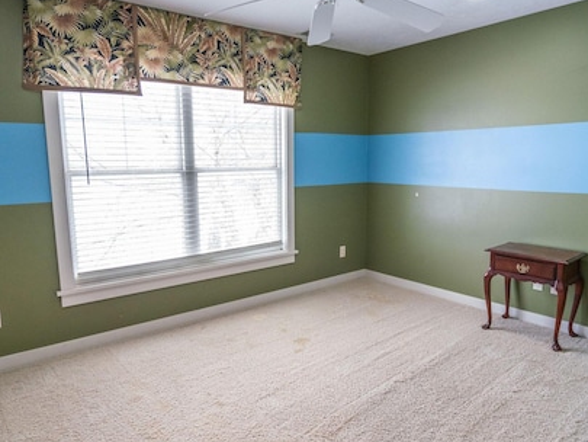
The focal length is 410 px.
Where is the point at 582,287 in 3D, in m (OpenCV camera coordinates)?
(2.09, 0.48, 3.03)

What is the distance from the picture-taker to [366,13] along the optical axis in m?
3.11

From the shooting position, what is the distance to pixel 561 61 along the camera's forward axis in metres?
3.12

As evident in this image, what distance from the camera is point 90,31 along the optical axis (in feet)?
8.98

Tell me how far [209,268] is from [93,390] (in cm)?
131

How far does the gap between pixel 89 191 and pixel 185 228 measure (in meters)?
0.80

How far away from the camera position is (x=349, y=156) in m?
4.48

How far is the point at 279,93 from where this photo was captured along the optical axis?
3.76m

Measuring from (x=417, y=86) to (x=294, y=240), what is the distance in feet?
6.34

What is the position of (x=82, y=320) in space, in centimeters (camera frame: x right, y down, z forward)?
(-153, 72, 297)

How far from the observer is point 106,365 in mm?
2767

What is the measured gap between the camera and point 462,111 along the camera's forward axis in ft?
12.3

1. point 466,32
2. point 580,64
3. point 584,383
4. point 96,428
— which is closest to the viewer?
point 96,428

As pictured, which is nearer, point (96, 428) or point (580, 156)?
point (96, 428)

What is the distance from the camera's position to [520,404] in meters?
2.31

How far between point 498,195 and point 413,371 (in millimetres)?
1791

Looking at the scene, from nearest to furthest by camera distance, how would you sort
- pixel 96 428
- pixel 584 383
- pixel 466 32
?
1. pixel 96 428
2. pixel 584 383
3. pixel 466 32

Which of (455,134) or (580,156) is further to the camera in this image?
(455,134)

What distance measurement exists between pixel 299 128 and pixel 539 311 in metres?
2.62

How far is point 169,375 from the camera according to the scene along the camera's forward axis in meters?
2.64

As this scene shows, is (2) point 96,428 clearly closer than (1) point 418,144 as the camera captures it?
Yes

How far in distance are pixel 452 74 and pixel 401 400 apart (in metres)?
2.86

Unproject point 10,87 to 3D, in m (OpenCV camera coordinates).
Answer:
(-1.77, -0.83, 2.58)
